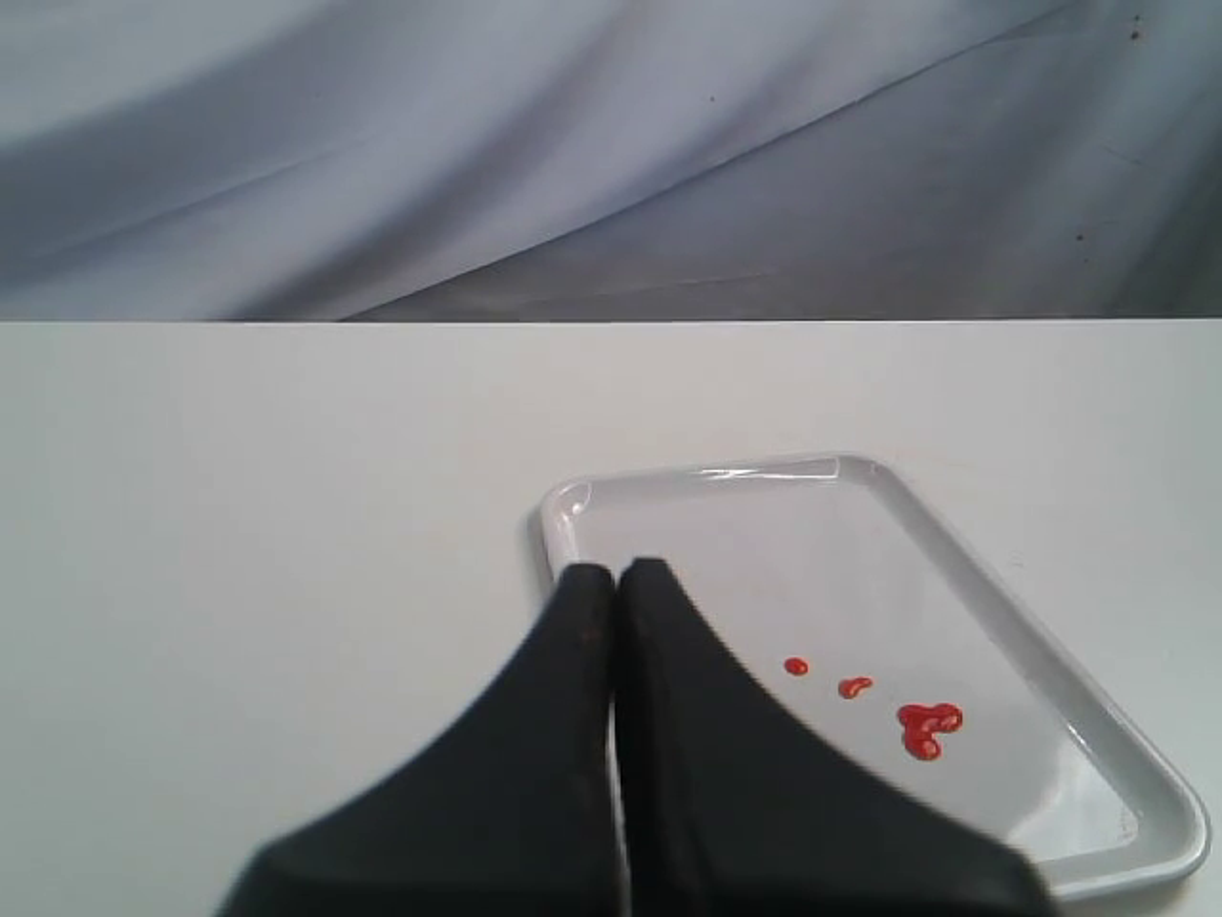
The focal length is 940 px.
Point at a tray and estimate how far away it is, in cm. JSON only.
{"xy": [812, 562], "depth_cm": 43.3}
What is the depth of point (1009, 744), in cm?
34.2
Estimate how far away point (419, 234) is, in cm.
105.9
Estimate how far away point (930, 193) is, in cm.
118.0
